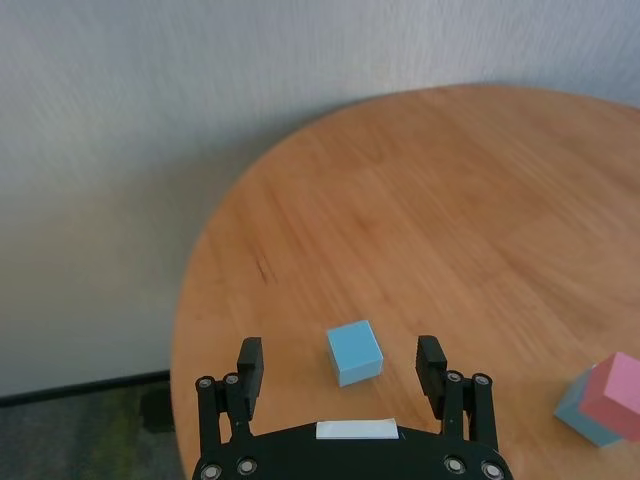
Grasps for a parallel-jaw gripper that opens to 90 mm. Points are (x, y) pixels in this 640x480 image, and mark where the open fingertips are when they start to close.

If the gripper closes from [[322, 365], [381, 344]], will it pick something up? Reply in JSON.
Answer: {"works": true}

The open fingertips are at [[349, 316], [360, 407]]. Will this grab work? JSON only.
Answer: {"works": true}

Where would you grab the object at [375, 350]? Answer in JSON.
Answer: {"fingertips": [[318, 369], [387, 347]]}

